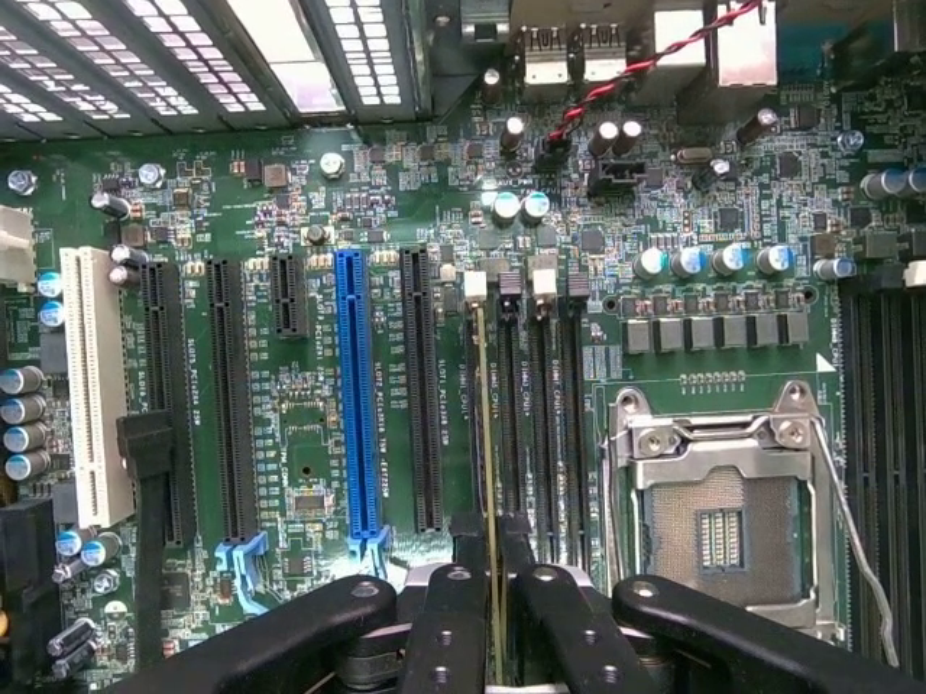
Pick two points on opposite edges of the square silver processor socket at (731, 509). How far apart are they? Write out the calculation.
Physical span ≈ 6.5 cm
Endpoints: (633, 517), (826, 503)
Apparent span = sqrt((826 - 633)^2 + (517 - 503)^2) = 194 px
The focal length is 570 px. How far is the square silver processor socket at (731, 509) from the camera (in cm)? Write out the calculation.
Distance from the camera = focal length * physical span / apparent span = 570 * 6.5 / 194 = 19.1 cm
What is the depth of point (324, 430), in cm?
18.7
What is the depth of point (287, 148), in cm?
18.6
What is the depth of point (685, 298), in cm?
18.8
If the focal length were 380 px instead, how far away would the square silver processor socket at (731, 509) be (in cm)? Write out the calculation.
Distance from the camera = focal length * physical span / apparent span = 380 * 6.5 / 194 = 12.7 cm
